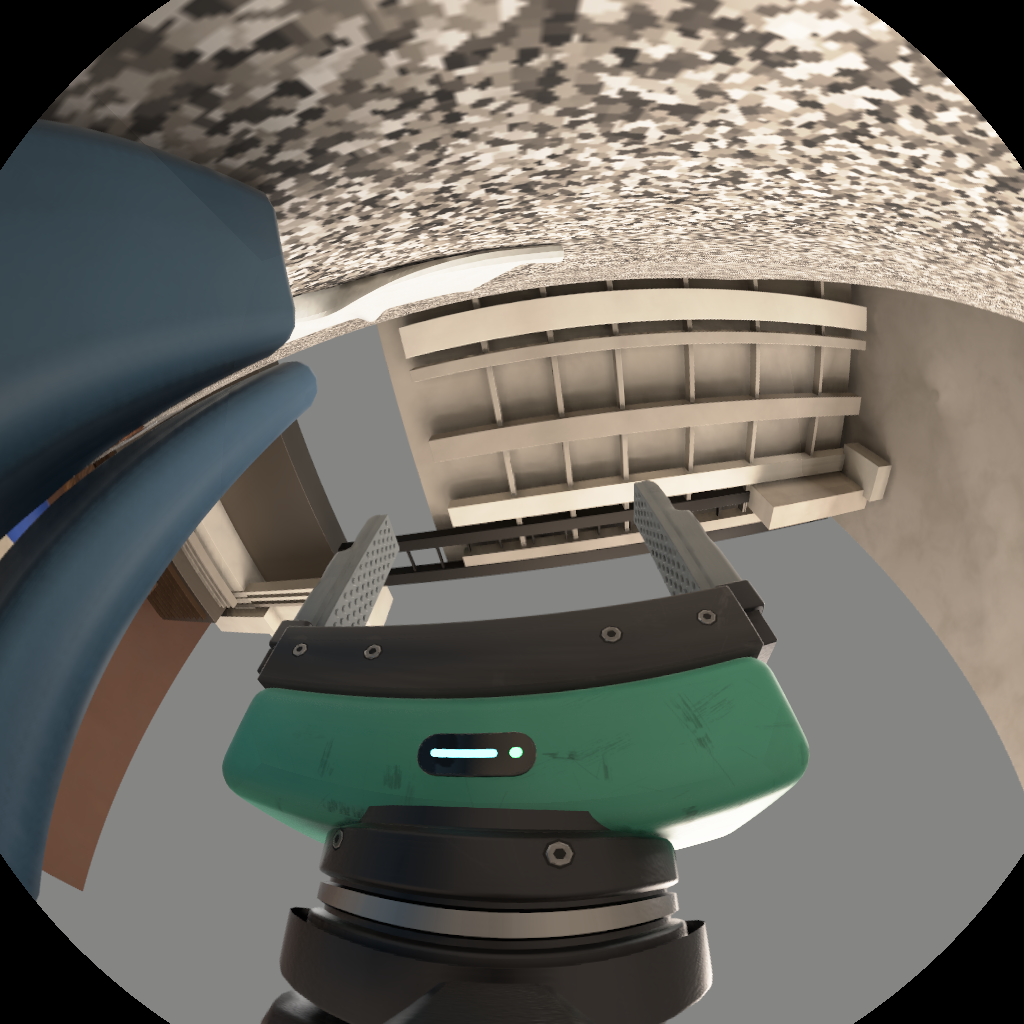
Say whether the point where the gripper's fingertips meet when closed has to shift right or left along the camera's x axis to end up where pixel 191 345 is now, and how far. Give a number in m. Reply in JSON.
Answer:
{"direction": "left", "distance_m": 0.040}

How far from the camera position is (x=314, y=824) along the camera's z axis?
0.04 meters

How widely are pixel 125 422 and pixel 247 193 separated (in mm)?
45

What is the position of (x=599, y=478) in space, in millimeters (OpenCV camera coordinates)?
(322, -123, 1337)

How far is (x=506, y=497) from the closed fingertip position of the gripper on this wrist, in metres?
1.14

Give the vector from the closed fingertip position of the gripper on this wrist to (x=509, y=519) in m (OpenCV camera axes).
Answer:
(-0.009, 0.027, 1.270)

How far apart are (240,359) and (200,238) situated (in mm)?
23

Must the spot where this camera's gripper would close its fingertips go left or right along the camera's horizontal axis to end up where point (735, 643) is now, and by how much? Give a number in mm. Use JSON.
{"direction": "right", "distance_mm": 44}

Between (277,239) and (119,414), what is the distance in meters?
0.05

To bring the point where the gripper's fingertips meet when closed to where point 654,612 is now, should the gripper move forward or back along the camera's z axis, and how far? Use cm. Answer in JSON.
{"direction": "back", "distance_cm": 9.3}

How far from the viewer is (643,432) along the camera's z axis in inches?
48.75

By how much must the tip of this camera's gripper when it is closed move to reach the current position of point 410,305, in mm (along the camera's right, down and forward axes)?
(-162, -334, 353)

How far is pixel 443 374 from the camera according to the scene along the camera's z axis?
1.06 metres

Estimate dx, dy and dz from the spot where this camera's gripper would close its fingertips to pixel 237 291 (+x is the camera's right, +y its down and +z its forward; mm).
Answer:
(-42, -36, -126)

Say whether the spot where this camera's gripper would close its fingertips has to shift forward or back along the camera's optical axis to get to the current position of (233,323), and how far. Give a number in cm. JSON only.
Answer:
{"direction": "back", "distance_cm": 12.5}

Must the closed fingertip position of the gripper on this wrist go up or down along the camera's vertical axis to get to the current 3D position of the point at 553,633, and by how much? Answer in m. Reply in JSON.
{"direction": "down", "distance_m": 0.022}

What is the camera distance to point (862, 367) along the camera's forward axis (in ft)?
3.21

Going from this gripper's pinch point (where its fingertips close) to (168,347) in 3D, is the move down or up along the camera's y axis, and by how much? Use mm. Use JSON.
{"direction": "up", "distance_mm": 22}

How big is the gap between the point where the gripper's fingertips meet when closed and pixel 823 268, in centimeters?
45.1

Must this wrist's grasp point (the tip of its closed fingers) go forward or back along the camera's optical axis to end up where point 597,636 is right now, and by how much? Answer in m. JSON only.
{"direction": "back", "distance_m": 0.096}
